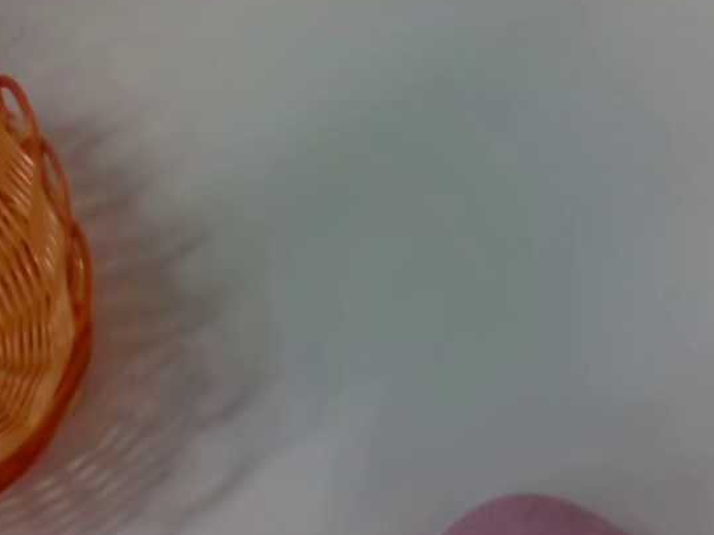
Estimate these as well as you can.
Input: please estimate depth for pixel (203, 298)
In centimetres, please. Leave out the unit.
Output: 26.0
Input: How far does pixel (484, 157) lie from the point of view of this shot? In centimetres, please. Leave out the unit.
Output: 27.4
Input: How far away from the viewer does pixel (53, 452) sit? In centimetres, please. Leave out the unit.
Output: 24.3
